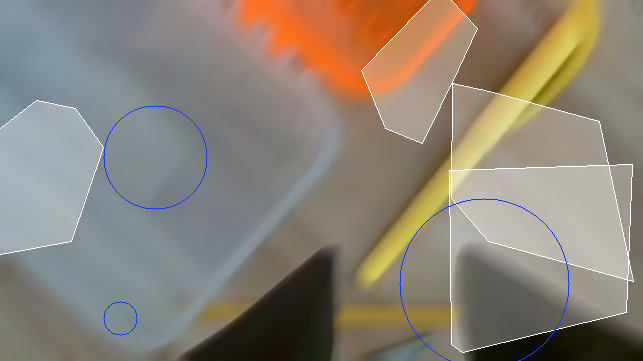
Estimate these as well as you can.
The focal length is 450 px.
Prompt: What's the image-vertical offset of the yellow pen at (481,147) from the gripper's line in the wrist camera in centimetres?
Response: Roughly 1.1 centimeters up.

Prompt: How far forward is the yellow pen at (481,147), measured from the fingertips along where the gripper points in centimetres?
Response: 7.3 centimeters in the pointing direction.

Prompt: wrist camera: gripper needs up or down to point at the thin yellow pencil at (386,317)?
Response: Down from the camera's view.

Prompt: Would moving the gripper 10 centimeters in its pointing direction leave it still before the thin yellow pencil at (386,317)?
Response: No

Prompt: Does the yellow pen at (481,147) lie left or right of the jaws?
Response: Right, that's it.

